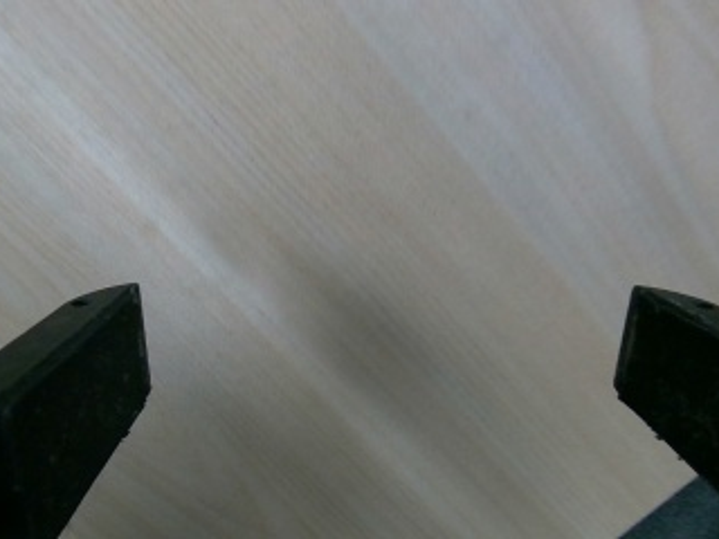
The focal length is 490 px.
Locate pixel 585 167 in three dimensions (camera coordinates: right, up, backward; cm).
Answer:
(7.0, 3.2, -15.5)

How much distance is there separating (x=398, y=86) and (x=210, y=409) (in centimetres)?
11.8

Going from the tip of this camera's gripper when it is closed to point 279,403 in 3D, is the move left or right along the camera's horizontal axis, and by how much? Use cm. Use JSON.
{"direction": "left", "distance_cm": 3.0}

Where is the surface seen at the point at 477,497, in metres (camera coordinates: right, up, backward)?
(0.041, -0.081, -0.174)

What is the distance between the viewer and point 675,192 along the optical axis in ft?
0.52

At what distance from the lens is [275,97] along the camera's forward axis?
0.14 meters

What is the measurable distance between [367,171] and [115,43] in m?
0.08

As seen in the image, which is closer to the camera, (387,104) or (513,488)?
(387,104)

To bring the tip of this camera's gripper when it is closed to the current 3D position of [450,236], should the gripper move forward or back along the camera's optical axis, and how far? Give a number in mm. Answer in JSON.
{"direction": "forward", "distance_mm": 43}

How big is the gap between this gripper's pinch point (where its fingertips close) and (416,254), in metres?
0.05

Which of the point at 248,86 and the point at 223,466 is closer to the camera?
the point at 248,86

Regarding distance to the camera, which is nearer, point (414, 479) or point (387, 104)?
point (387, 104)

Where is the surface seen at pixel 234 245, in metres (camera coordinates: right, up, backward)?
(-0.039, 0.007, -0.150)

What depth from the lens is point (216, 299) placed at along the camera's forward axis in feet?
0.50

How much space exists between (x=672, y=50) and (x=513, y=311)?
0.303 ft

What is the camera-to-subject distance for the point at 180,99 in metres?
0.14

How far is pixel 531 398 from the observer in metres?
0.17

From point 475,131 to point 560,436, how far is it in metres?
0.11

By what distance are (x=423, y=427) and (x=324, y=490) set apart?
4.1 cm

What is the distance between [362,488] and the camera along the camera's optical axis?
0.555ft

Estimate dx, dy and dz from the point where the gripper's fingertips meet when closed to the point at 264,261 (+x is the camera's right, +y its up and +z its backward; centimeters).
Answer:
(-3.4, 0.9, -3.9)

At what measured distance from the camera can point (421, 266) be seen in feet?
0.51

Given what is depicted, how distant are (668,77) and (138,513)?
0.22 meters

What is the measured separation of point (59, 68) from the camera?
0.447 ft

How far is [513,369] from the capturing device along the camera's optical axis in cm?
16.6
